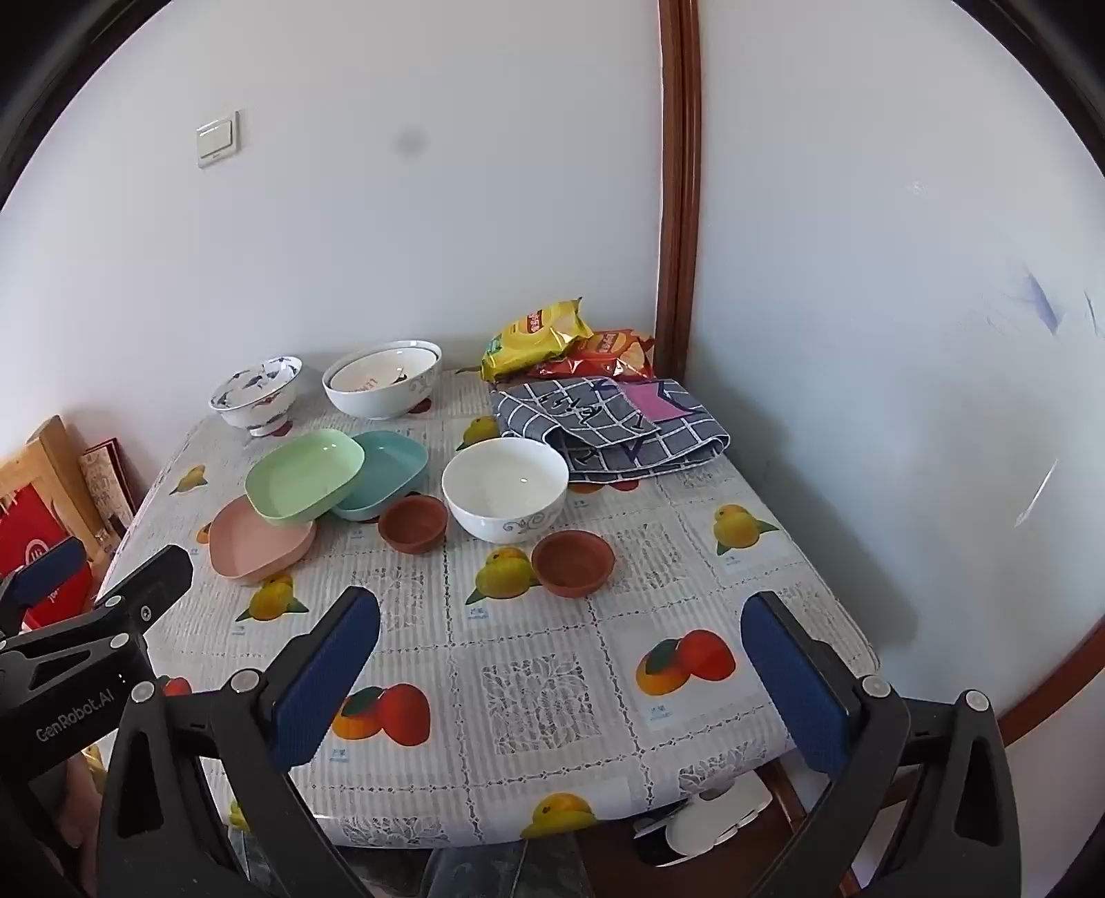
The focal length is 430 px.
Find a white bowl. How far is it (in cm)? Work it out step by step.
Location: (504, 488)
Edges: (443, 490), (565, 490)
Size in pixels = 565 − 443 = 122 px
Physical size ≈ 11.9 cm
Distance from the camera = focal length × physical size / size in pixels = 430 × 11.9 / 122 = 41.9 cm
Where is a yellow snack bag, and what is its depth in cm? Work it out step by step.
Location: (546, 331)
Edges: (481, 363), (581, 318)
Size in pixels = √((581 − 481)² + (363 − 318)²) = 110 px
Physical size ≈ 17.0 cm
Distance from the camera = focal length × physical size / size in pixels = 430 × 17.0 / 110 = 66.5 cm
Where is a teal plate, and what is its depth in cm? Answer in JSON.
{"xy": [393, 469], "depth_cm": 50.5}
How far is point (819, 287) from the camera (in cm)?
44.0
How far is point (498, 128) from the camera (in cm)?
53.4
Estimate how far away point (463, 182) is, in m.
0.58
